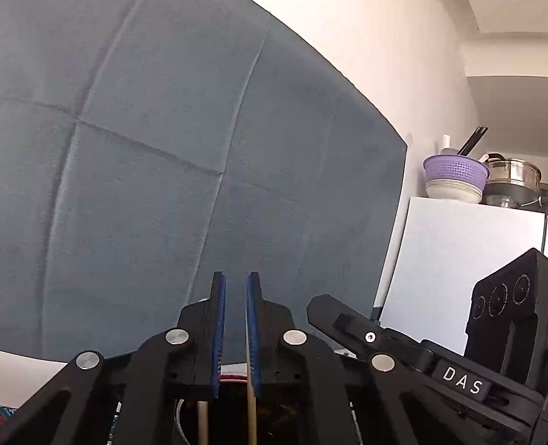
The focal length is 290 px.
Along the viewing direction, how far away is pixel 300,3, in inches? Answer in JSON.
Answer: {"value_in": 17.6}
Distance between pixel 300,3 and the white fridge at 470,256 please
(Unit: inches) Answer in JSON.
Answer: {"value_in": 30.1}
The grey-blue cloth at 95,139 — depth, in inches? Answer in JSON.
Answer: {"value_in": 10.6}
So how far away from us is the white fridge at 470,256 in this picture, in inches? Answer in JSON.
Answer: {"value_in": 27.0}
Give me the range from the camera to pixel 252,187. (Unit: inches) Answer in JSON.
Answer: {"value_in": 17.0}
